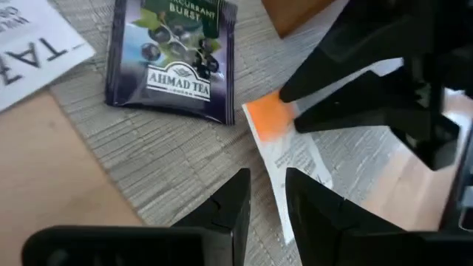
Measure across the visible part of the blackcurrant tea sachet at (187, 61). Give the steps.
Real size: about 6.9 cm
Endpoints: (108, 60), (233, 62)
Size in the image = sqrt((233 - 108)^2 + (62 - 60)^2) = 125 px
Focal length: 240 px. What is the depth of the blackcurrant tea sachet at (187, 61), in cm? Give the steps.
Distance = focal length * real size / size in the image = 240 * 6.9 / 125 = 13.2 cm
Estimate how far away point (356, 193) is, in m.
0.213
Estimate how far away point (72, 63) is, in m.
0.100
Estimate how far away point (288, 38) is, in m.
0.190
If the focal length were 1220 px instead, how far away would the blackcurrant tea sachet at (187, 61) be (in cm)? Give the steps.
Distance = focal length * real size / size in the image = 1220 * 6.9 / 125 = 67.3 cm
